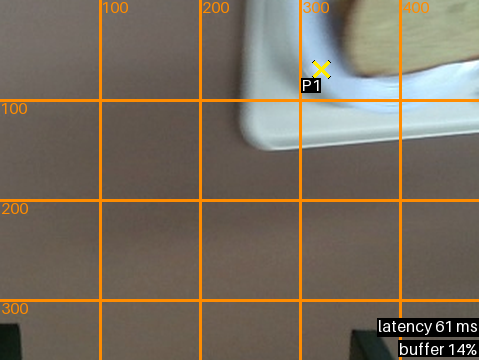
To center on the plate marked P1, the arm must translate right.
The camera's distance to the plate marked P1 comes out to 48.4 cm.
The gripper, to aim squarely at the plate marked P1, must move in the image up.
